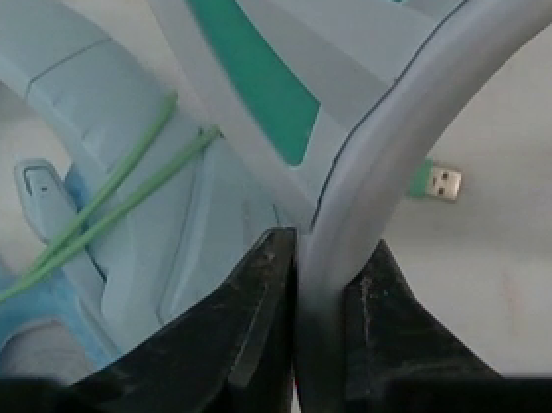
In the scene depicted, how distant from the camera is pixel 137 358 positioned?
0.296 ft

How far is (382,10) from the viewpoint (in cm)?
10.3

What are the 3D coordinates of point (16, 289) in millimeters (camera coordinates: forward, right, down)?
(270, -85, 27)

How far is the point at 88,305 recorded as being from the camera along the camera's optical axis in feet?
0.878

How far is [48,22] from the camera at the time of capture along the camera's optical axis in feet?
0.896

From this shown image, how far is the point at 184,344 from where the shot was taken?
94 millimetres

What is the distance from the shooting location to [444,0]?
0.100 m

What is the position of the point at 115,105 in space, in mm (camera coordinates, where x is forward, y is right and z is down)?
(262, -52, -34)

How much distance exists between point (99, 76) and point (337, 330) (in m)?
0.170

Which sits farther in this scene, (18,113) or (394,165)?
(18,113)

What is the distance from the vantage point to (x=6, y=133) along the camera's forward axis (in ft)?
1.231

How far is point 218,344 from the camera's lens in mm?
93

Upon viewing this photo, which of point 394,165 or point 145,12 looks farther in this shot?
point 145,12

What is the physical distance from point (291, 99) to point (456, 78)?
0.024 m

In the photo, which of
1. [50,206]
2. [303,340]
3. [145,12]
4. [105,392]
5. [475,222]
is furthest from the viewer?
[145,12]

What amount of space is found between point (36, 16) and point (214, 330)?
0.209 m
